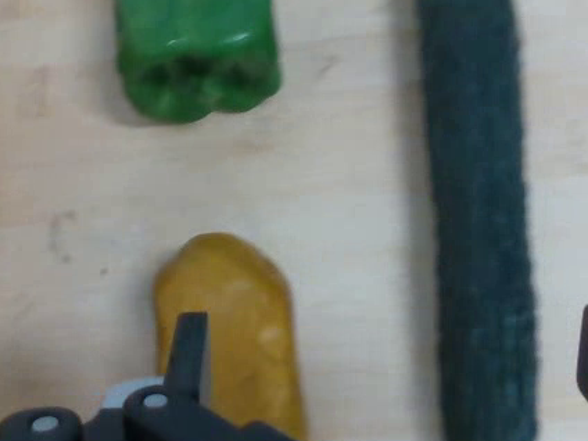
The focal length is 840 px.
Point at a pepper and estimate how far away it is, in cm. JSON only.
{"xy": [194, 9], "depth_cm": 30.0}
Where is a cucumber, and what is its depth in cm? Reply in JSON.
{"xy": [477, 172], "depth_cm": 31.0}
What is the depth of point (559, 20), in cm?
35.0
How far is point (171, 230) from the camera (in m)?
0.338
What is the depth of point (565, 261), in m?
0.323
